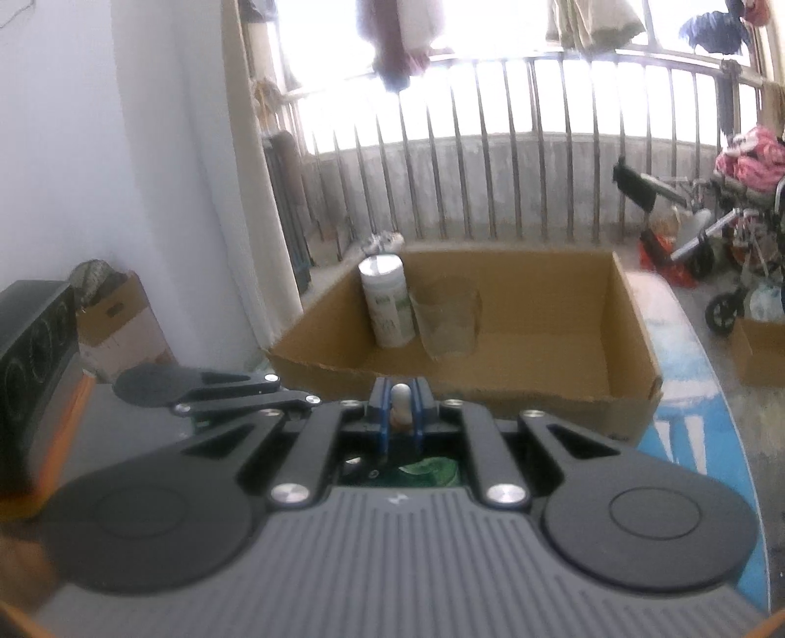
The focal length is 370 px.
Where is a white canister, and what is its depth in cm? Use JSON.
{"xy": [385, 291], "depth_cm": 43.0}
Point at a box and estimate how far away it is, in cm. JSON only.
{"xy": [565, 346], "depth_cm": 41.9}
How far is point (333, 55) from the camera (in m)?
1.925
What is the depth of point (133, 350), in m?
1.094
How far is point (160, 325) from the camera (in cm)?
118.0
